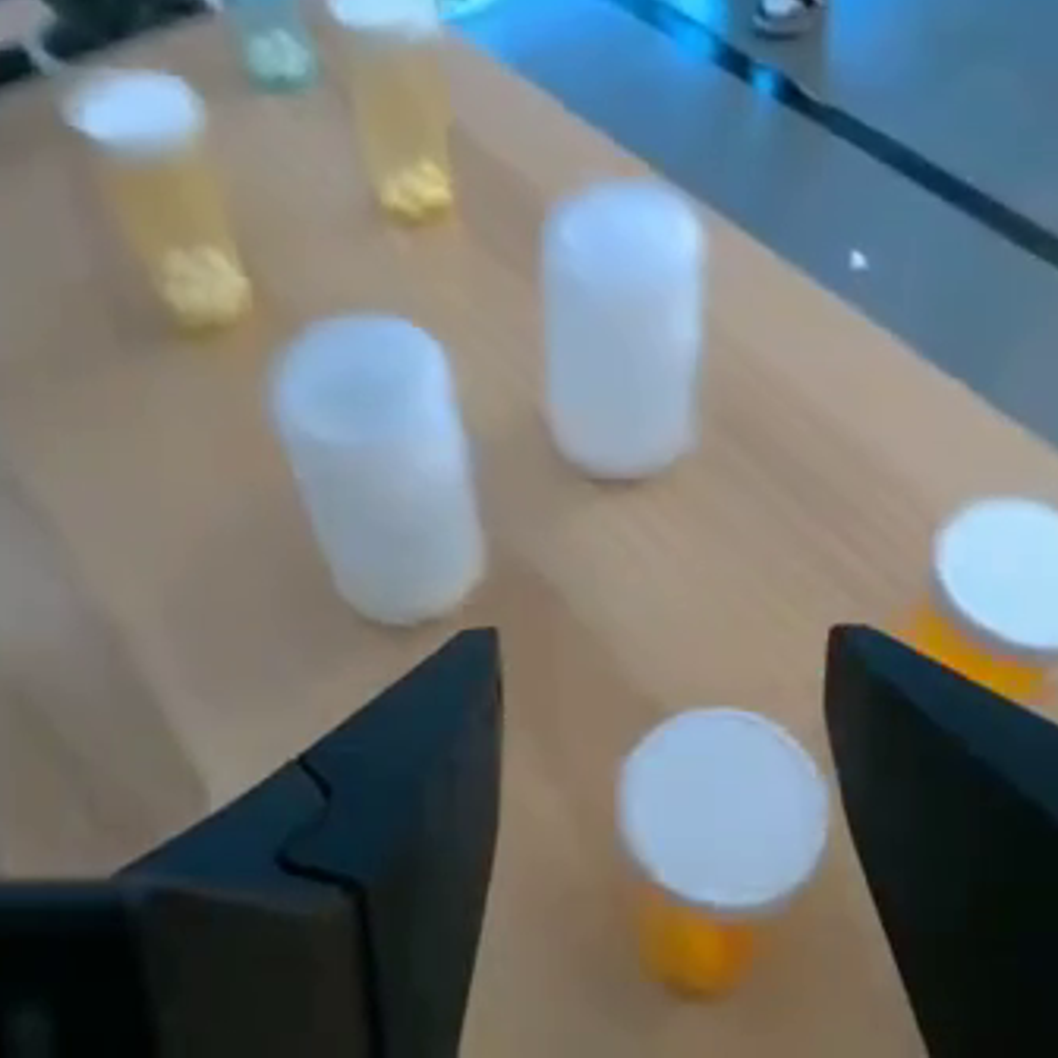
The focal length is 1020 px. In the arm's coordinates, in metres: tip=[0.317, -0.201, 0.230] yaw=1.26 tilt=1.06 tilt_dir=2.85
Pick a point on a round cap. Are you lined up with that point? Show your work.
Round cap: at (722, 779)
Going straight down, the gripper lands at: (673, 792)
Error right in the image ≈ 0.006 m
Error up in the image ≈ 0.001 m
Image right, in the arm's axes = (cos(yaw), sin(yaw)) = (cos(1.26), sin(1.26)) = (0.306, 0.952)
Image up, in the arm's axes = (-sin(yaw), cos(yaw)) = (-0.952, 0.306)
Move = error right × image right + error up × image up = 0.006 × (0.306, 0.952) + 0.001 × (-0.952, 0.306) = (0.001, 0.006) m
Goal = tip + move = (0.317, -0.201) + (0.001, 0.006) = (0.318, -0.195) m
Distance to move = √(0.001² + 0.006²) = 0.006 m
Lined up (within 0.02 m)? 0.006 < 0.02, so yes
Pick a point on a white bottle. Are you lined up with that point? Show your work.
White bottle: at (621, 234)
Going straight down, the gripper lands at: (673, 792)
Error right in the image ≈ -0.004 m
Error up in the image ≈ 0.112 m
Image right, in the arm's axes = (cos(yaw), sin(yaw)) = (cos(1.26), sin(1.26)) = (0.306, 0.952)
Image up, in the arm's axes = (-sin(yaw), cos(yaw)) = (-0.952, 0.306)
Move = error right × image right + error up × image up = -0.004 × (0.306, 0.952) + 0.112 × (-0.952, 0.306) = (-0.108, 0.030) m
Goal = tip + move = (0.317, -0.201) + (-0.108, 0.030) = (0.209, -0.171) m
Distance to move = √((-0.108)² + 0.030²) = 0.112 m
Lined up (within 0.02 m)? 0.112 ≥ 0.02, so no
